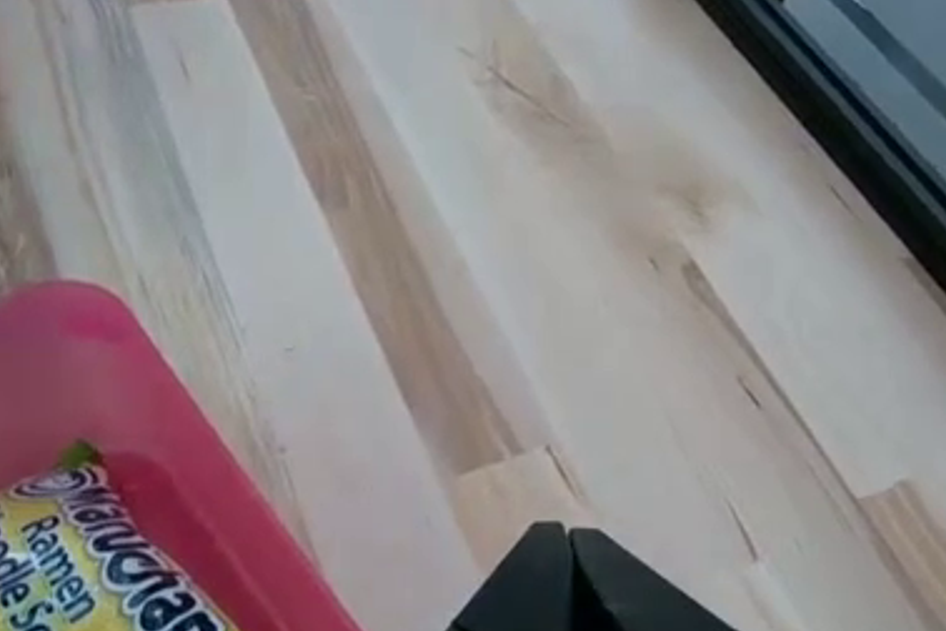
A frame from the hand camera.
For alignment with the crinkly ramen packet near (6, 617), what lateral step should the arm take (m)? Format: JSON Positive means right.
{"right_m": -0.113}
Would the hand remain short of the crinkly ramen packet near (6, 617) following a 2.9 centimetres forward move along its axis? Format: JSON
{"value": true}
